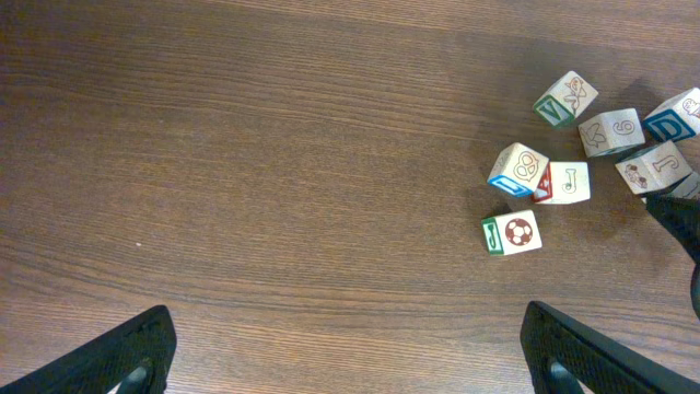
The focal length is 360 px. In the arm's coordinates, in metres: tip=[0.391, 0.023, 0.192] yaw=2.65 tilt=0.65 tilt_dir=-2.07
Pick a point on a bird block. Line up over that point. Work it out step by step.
Bird block: pixel (610, 131)
Where the gripper would land: (347, 285)
Error right in the image: about 0.213 m
Error up in the image: about 0.124 m
Image right, in the arm's axes = (cos(yaw), sin(yaw)) = (cos(2.65), sin(2.65)) = (-0.882, 0.472)
Image up, in the arm's axes = (-sin(yaw), cos(yaw)) = (-0.472, -0.882)
Move = error right * image right + error up * image up = 0.213 * (-0.882, 0.472) + 0.124 * (-0.472, -0.882) = (-0.246, -0.009) m
Target = tip + move = (0.391, 0.023) + (-0.246, -0.009) = (0.145, 0.014) m
Distance to move = sqrt((-0.246)^2 + (-0.009)^2) = 0.246 m
Lined up already (within 0.02 m)? 0.246 >= 0.02, so no
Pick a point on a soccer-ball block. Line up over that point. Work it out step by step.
Soccer-ball block: pixel (511, 231)
Where the gripper would land: (347, 285)
Error right in the image: about 0.126 m
Error up in the image: about 0.042 m
Image right, in the arm's axes = (cos(yaw), sin(yaw)) = (cos(2.65), sin(2.65)) = (-0.882, 0.472)
Image up, in the arm's axes = (-sin(yaw), cos(yaw)) = (-0.472, -0.882)
Move = error right * image right + error up * image up = 0.126 * (-0.882, 0.472) + 0.042 * (-0.472, -0.882) = (-0.131, 0.022) m
Target = tip + move = (0.391, 0.023) + (-0.131, 0.022) = (0.260, 0.045) m
Distance to move = sqrt((-0.131)^2 + 0.022^2) = 0.133 m
Lined up already (within 0.02 m)? 0.133 >= 0.02, so no
